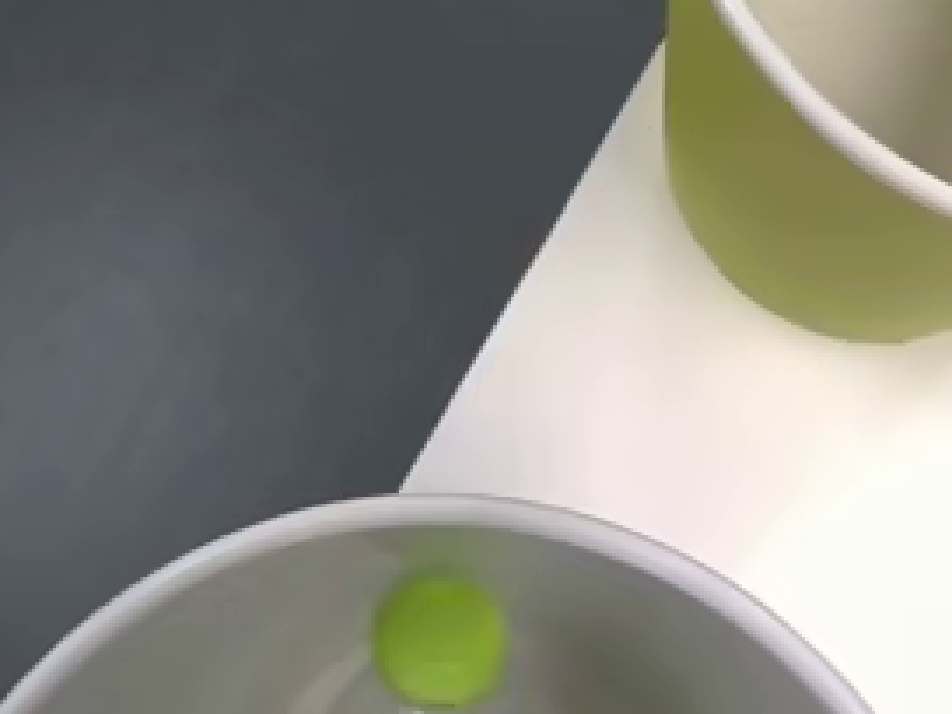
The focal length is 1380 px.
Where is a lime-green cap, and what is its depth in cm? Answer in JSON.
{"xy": [425, 638], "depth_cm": 31.6}
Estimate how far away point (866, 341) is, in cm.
49.4
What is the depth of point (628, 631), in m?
0.373
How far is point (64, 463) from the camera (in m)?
1.187
